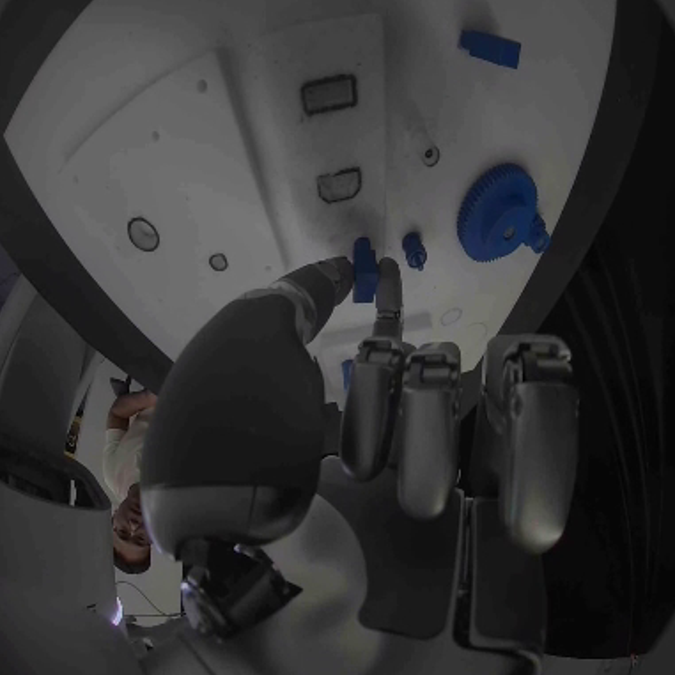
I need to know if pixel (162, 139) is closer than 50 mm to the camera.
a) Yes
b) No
b
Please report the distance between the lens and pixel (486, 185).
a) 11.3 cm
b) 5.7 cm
a
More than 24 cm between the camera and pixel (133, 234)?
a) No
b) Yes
a
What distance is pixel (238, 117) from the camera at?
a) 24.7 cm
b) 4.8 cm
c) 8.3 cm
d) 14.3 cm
c
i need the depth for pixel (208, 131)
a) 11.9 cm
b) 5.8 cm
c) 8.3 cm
c
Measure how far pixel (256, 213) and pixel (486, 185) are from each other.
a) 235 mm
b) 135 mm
b
